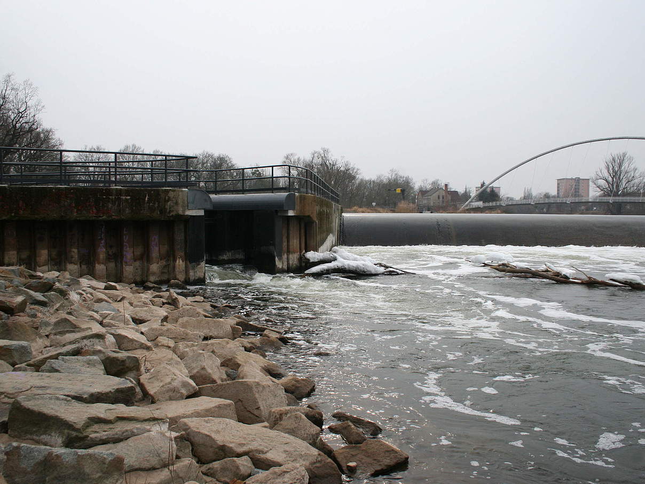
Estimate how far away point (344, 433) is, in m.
5.477
